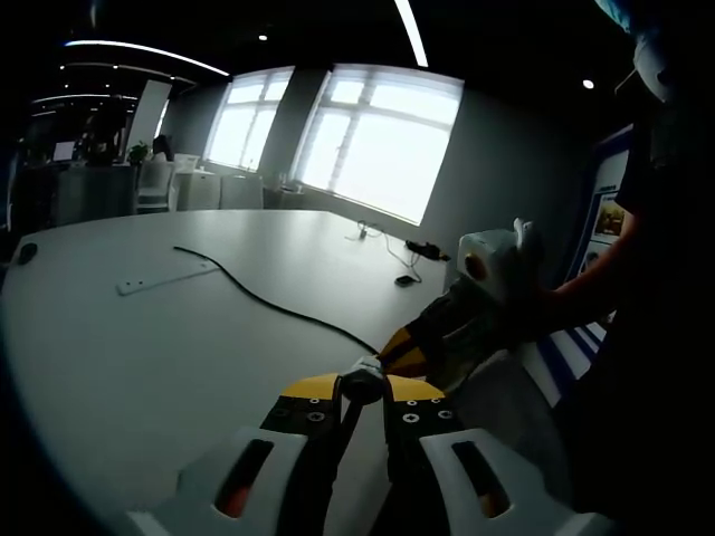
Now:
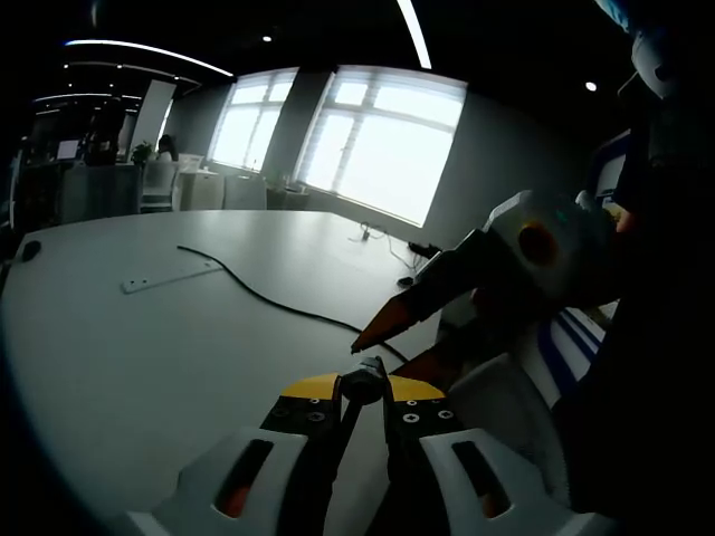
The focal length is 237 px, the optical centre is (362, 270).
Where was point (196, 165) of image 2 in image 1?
[192, 165]
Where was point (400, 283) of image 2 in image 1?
[398, 281]
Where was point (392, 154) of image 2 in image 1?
[389, 153]
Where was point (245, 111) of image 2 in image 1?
[241, 110]
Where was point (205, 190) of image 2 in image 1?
[201, 190]
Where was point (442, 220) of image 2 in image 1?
[440, 218]
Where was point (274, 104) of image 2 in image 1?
[270, 103]
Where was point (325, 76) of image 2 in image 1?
[321, 75]
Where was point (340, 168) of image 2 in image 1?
[336, 166]
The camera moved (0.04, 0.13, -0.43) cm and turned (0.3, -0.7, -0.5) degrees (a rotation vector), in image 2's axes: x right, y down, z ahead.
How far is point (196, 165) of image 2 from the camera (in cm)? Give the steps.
Same point in image 1: (192, 165)
Lens distortion: too large to triangulate
Depth by eye ≈ 264.5 cm
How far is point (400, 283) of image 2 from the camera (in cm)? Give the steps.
Same point in image 1: (398, 281)
Lens distortion: small
With the camera's turn undone = (398, 281) rotated by (-0.3, 0.7, 0.5) degrees = (401, 283)
Parallax in x = 401 − 400 = 1 px, too small to triangulate
Depth by eye ≈ 94.8 cm
